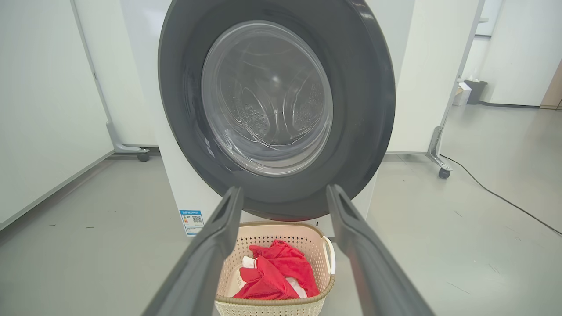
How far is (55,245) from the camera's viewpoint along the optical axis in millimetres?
572

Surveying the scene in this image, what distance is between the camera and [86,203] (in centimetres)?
73.0

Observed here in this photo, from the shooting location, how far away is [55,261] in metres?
0.533

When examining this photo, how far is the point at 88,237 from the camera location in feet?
2.016

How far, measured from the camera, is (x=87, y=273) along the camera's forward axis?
52.3 cm

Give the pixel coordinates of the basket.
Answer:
(271, 303)
